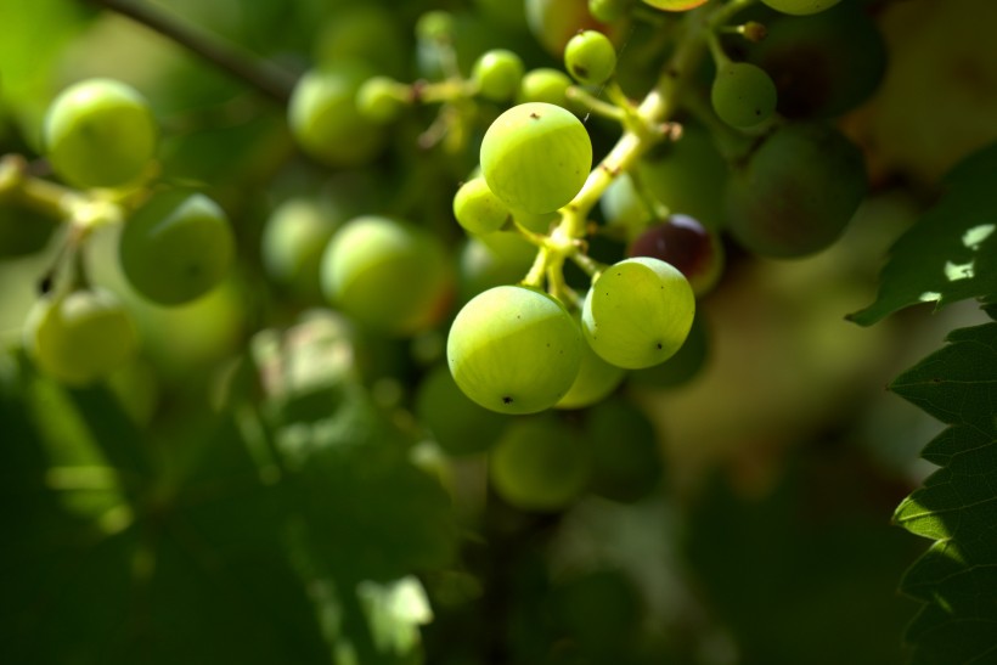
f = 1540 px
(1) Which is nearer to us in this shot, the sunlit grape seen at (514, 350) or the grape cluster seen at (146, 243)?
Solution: The sunlit grape.
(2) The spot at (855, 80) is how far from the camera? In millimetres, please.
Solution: Approx. 172 millimetres.
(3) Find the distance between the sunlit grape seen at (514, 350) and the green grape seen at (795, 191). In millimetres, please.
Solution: Approx. 38 millimetres.
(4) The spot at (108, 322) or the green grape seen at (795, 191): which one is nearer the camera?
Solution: The green grape seen at (795, 191).
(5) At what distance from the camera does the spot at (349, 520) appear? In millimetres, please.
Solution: Approx. 206 millimetres.
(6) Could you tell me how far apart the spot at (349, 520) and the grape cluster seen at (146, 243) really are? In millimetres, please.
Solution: Approx. 49 millimetres.
